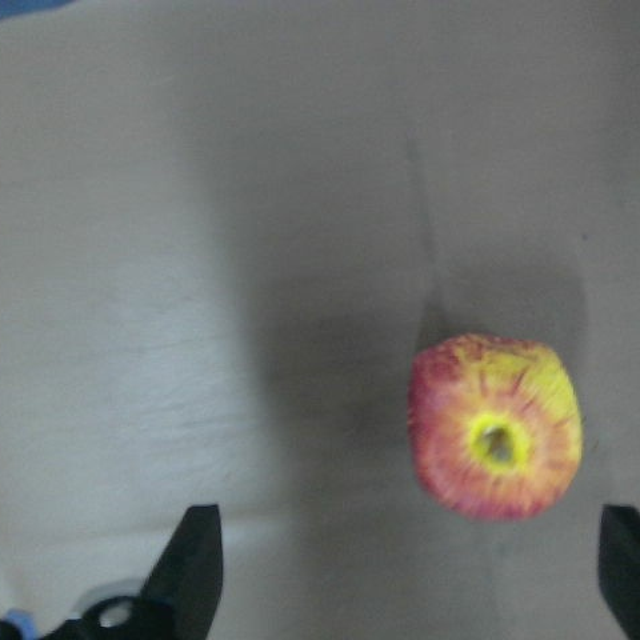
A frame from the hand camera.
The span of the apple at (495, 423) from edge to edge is 6 centimetres.
